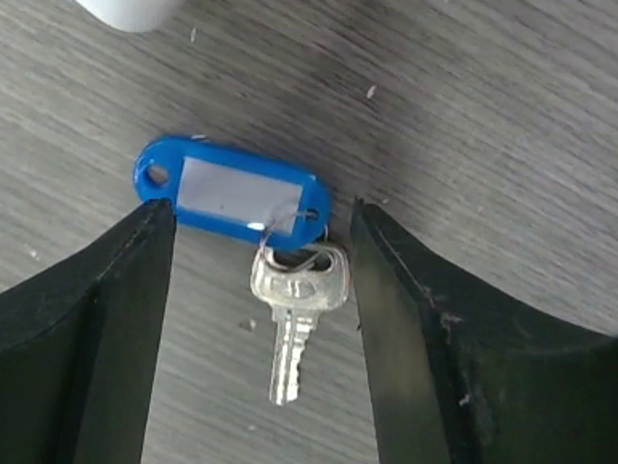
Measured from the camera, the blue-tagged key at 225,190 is 6.1 inches away.
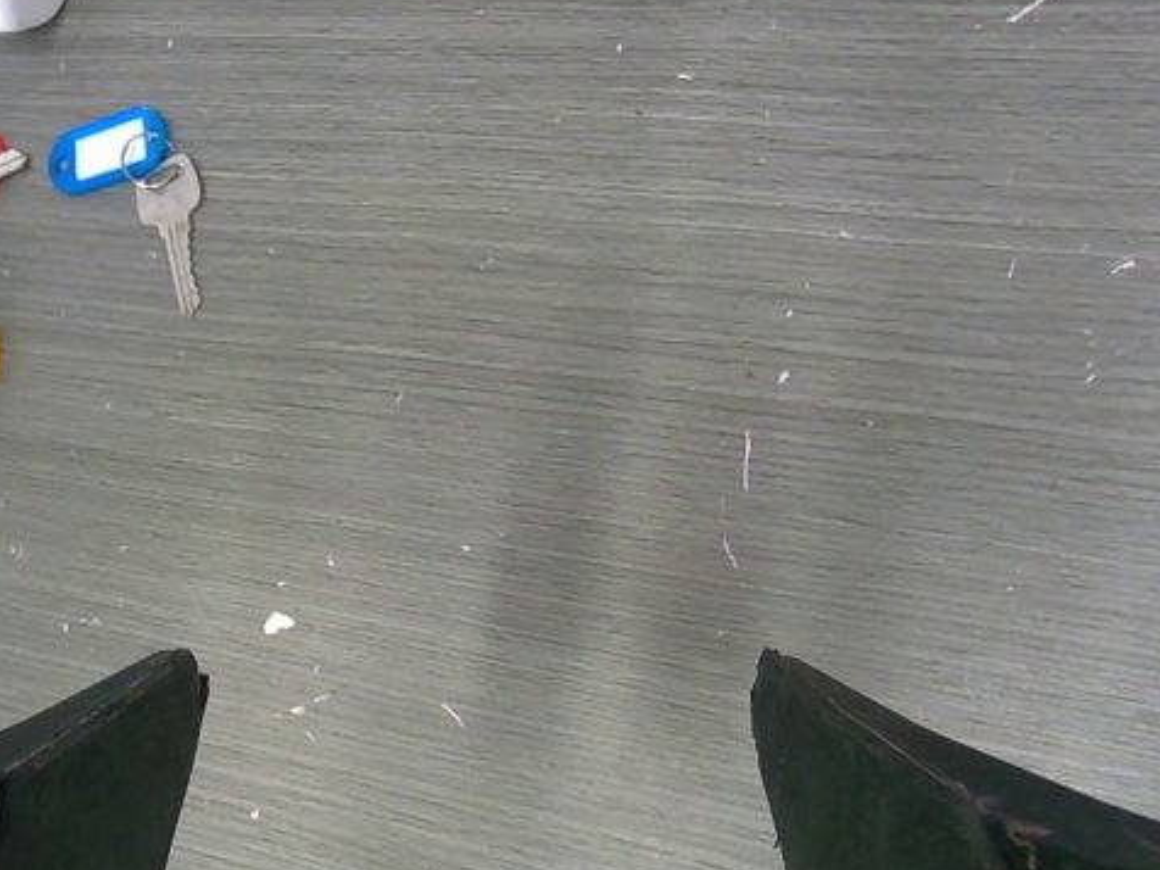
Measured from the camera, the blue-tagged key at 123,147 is 12.5 inches away.
